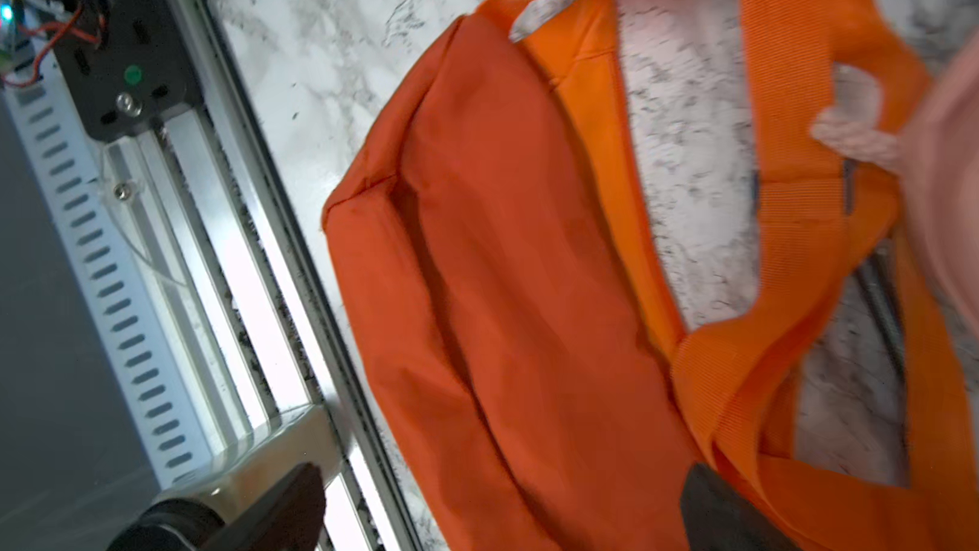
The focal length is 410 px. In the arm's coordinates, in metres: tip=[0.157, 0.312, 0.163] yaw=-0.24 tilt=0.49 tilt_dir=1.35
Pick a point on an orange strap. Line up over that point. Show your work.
Orange strap: pixel (903, 537)
Going straight down, the gripper lands at: (510, 370)
Error right in the picture ≈ 0.199 m
Error up in the picture ≈ -0.073 m
Picture right, in the arm's axes = (cos(yaw), sin(yaw)) = (cos(-0.24), sin(-0.24)) = (0.971, -0.238)
Picture up, in the arm's axes = (-sin(yaw), cos(yaw)) = (0.238, 0.971)
Move = error right × picture right + error up × picture up = 0.199 × (0.971, -0.238) + (-0.073) × (0.238, 0.971) = (0.176, -0.118) m
New position = tip + move = (0.157, 0.312) + (0.176, -0.118) = (0.333, 0.194) m
Length of the move = √(0.176² + (-0.118)²) = 0.212 m
Lined up to begin with (within 0.02 m)? 0.212 ≥ 0.02, so no
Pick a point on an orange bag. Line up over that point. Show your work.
Orange bag: pixel (521, 338)
Going straight down, the gripper lands at: (510, 370)
Error right in the picture ≈ 0.005 m
Error up in the picture ≈ 0.016 m
Picture right, in the arm's axes = (cos(yaw), sin(yaw)) = (cos(-0.24), sin(-0.24)) = (0.971, -0.238)
Picture up, in the arm's axes = (-sin(yaw), cos(yaw)) = (0.238, 0.971)
Move = error right × picture right + error up × picture up = 0.005 × (0.971, -0.238) + 0.016 × (0.238, 0.971) = (0.009, 0.014) m
New position = tip + move = (0.157, 0.312) + (0.009, 0.014) = (0.166, 0.326) m
Length of the move = √(0.009² + 0.014²) = 0.017 m
Lined up to begin with (within 0.02 m)? 0.017 < 0.02, so yes
